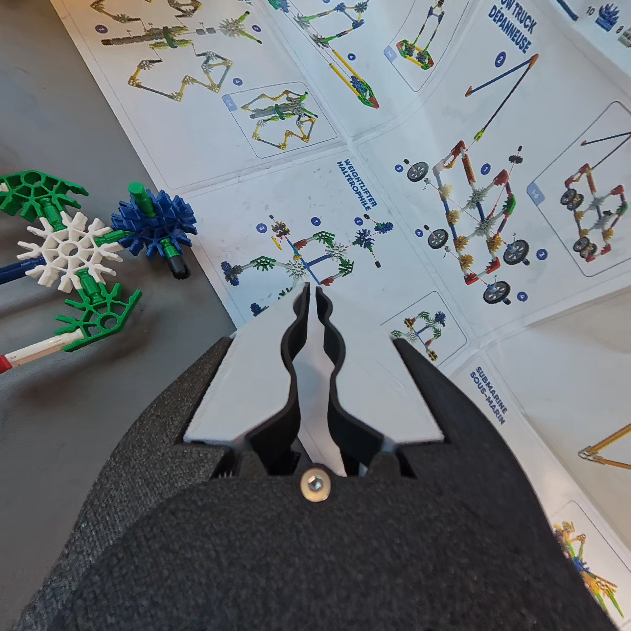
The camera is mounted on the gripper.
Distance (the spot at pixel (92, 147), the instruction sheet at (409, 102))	23 centimetres
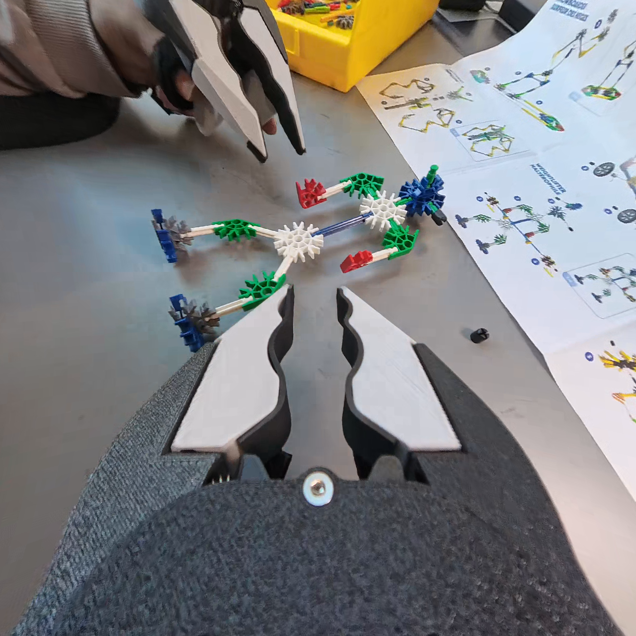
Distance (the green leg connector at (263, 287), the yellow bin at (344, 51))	27 centimetres
